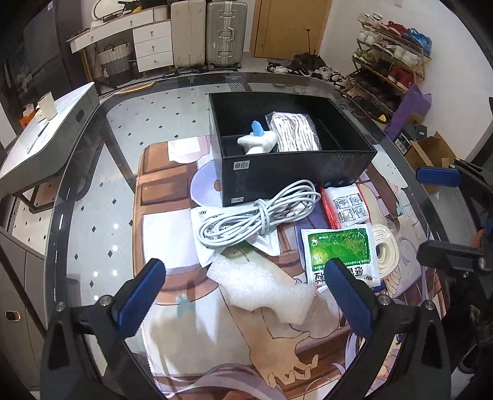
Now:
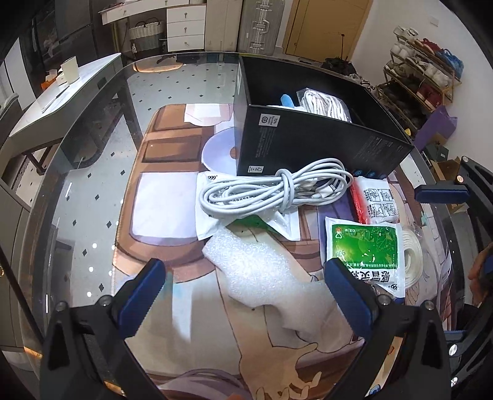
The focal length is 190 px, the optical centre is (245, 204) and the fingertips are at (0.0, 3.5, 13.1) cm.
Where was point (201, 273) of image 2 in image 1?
[208, 291]
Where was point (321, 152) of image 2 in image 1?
[290, 176]
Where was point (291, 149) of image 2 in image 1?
[264, 179]
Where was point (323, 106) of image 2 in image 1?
[291, 126]
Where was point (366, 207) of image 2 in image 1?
[336, 214]
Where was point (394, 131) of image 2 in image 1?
[359, 140]
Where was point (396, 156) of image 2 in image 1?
[361, 162]
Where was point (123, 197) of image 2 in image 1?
[132, 238]
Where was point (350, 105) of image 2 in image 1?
[318, 117]
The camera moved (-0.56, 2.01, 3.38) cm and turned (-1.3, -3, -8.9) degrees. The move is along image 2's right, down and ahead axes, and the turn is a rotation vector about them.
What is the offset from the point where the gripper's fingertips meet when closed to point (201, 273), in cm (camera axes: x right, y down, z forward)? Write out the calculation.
Match in image 1: (208, 291)
Lens distortion: small
Corrected for the turn = (208, 291) rotated by (1.3, 3, 8.9) degrees = (206, 279)
Disparity in y = 279 - 273 = 6 px, too small to triangulate
Estimated depth ≈ 12.3 cm
Right of the camera ≈ -3.0 cm
Down from the camera ≈ 4.8 cm
From the fingertips = (right, down, depth) - fingertips = (-3.0, 4.8, 12.3) - (0.0, 3.5, 13.1) = (-3.0, 1.3, -0.8) cm
Would closing now pinch that exact spot? maybe
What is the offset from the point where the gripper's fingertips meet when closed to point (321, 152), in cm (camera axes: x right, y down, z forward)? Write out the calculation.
Match in image 1: (290, 176)
Lens distortion: too large to triangulate
Estimated depth ≈ 14.2 cm
Right of the camera ≈ 6.2 cm
Down from the camera ≈ -4.2 cm
From the fingertips = (right, down, depth) - fingertips = (6.2, -4.2, 14.2) - (0.0, 3.5, 13.1) = (6.2, -7.7, 1.1) cm
Would closing now pinch that exact spot? no
